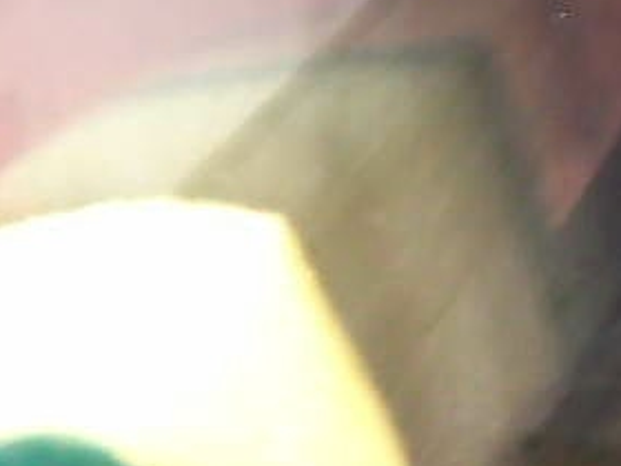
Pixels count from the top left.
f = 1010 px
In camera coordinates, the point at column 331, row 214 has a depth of 46.5 cm.
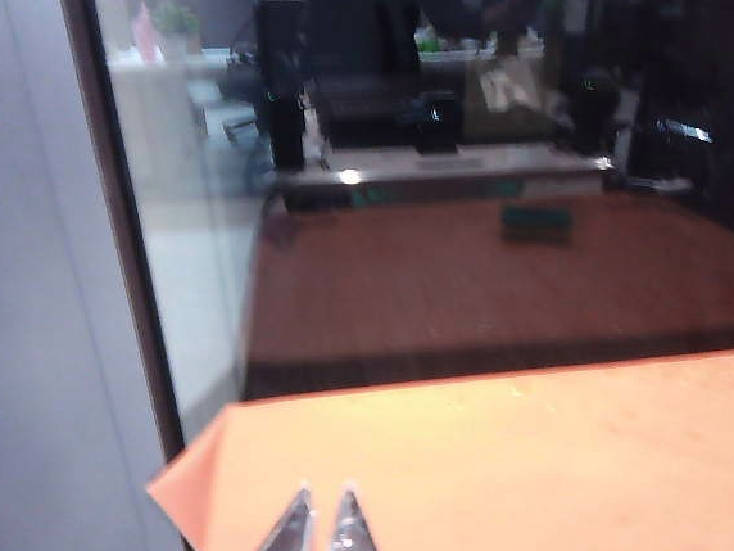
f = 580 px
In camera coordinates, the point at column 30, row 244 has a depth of 45.2 cm.
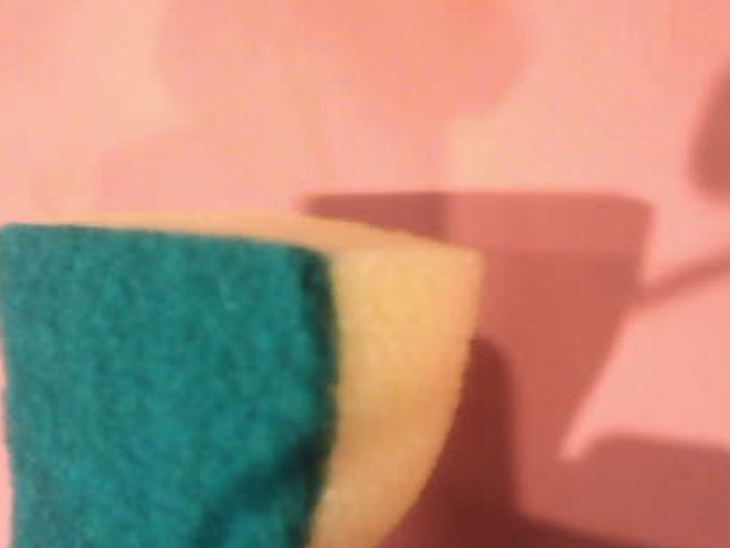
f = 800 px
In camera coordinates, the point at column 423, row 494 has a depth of 16.0 cm.
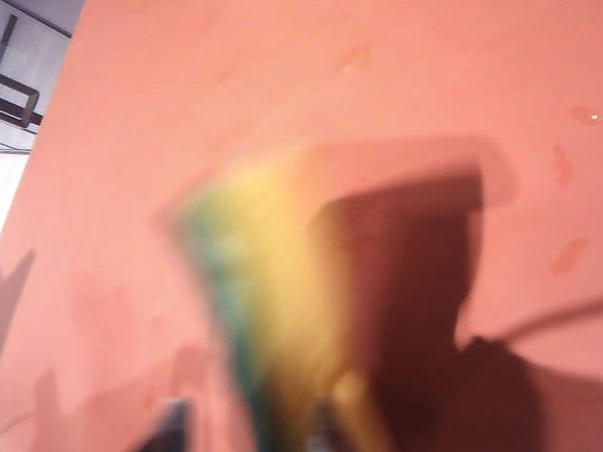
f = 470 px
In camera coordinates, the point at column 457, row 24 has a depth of 18.5 cm.
